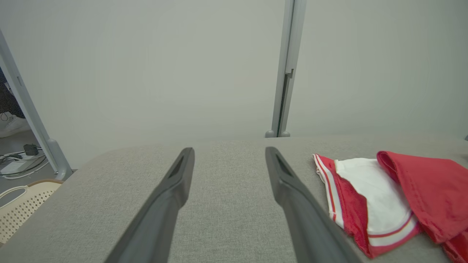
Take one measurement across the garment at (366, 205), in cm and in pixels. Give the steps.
True size ≈ 12.5 cm
Edge pixels: (343, 160), (389, 249)
Size in the image = √((389 − 343)² + (249 − 160)²) = 100 px
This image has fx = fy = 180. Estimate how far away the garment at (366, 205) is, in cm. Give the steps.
Depth = focal length × true size / size in the image = 180 × 12.5 / 100 = 22.5 cm
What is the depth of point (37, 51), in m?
0.573
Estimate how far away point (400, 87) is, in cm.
72.6
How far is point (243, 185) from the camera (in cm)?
30.4
